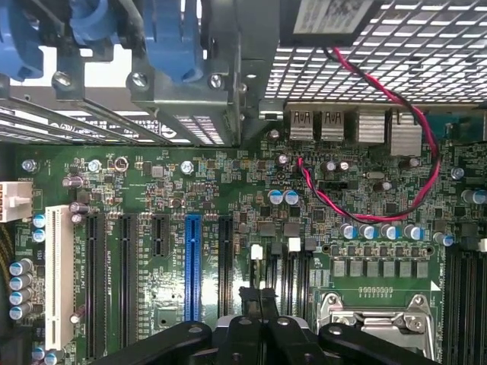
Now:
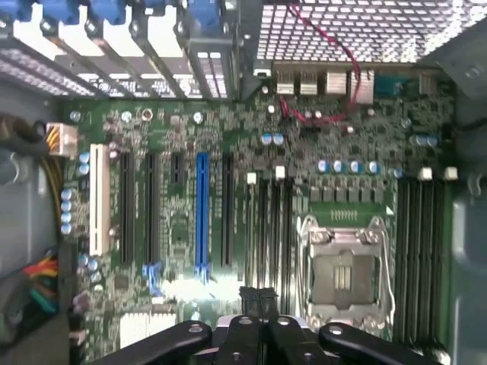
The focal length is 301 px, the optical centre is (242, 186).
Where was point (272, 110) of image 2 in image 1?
[283, 160]
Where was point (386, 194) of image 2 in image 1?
[430, 265]
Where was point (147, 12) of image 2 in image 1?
[84, 54]
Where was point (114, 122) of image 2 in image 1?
[79, 173]
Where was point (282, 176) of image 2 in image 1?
[297, 249]
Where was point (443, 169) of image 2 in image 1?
out of view
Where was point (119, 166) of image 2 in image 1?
[84, 232]
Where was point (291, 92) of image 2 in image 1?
[309, 137]
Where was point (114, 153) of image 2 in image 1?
[78, 217]
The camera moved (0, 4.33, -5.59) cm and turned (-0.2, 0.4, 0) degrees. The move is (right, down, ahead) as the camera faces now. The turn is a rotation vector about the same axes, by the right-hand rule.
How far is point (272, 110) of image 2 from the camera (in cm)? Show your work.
Same point in image 1: (283, 160)
Lens distortion: small
With the camera's turn undone = (283, 160) rotated by (0.2, -0.4, 0) degrees = (281, 159)
Parallax in y = 159 − 110 = 49 px
Pixels from centre = 159 − 186 = -27 px
Depth = (focal length × move down − pixels from centre × move ahead) / parallax = (301 × 4.33 − (-27) × (-5.59)) / 49 = (1303.33 − 150.93) / 49 = 1152.4 / 49 = 23.5 cm
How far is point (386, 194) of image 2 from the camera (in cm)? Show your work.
Same point in image 1: (430, 265)
Lens distortion: small
With the camera's turn undone = (430, 265) rotated by (0.2, -0.4, 0) degrees = (427, 264)
Parallax in y = 264 − 194 = 70 px
Pixels from centre = 264 − 186 = 78 px
Depth = (focal length × move down − pixels from centre × move ahead) / parallax = (301 × 4.33 − 78 × (-5.59)) / 70 = (1303.33 − (-436.02)) / 70 = 1739.35 / 70 = 24.8 cm
